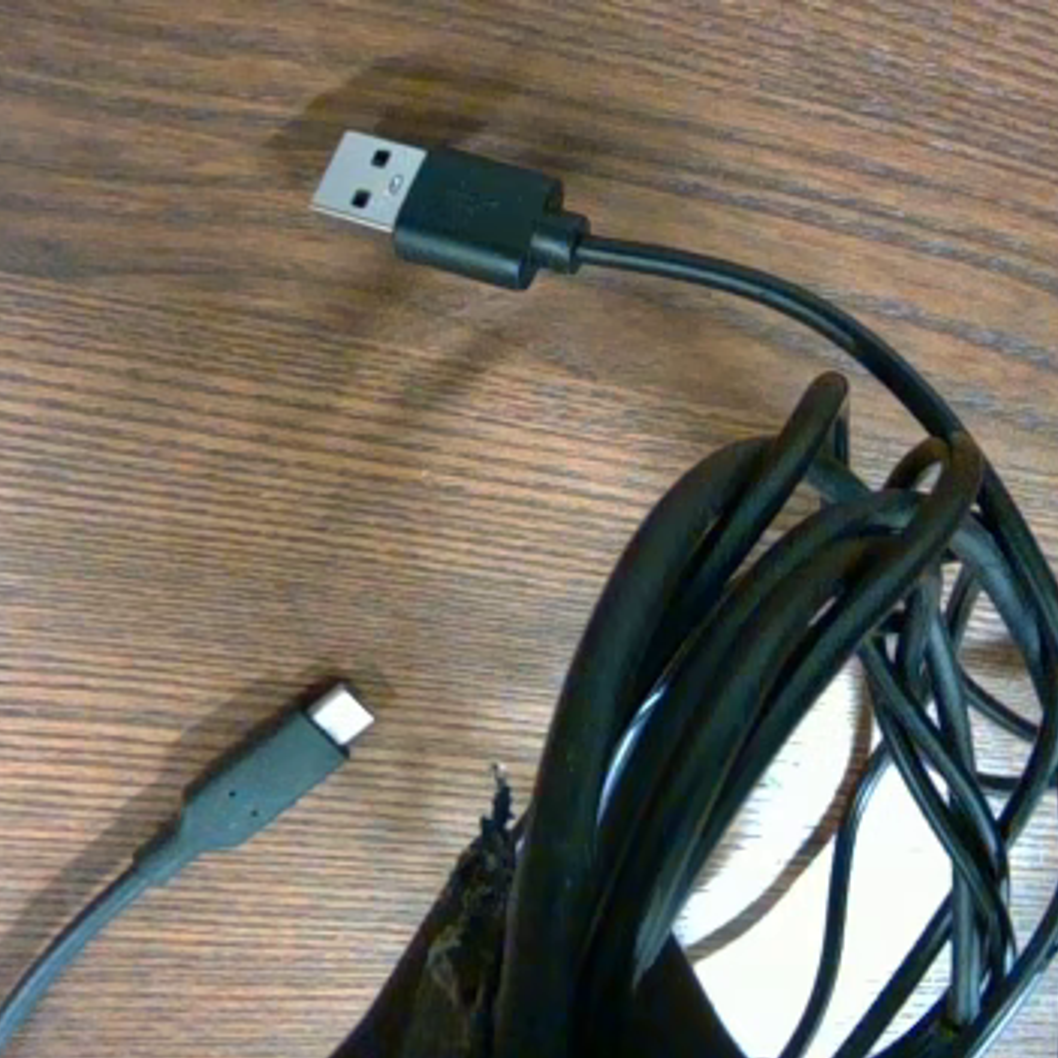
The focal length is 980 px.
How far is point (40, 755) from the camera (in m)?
0.144
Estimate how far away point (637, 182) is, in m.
0.141
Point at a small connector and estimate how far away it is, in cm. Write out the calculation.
Position in the image: (468, 212)
Opposite edges: (325, 178), (576, 243)
Apparent size = √((576 - 325)² + (243 - 178)²) = 259 px
True size ≈ 3.4 cm
Distance = focal length · true size / apparent size = 980 · 3.4 / 259 = 12.9 cm
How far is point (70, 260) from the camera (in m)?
0.128
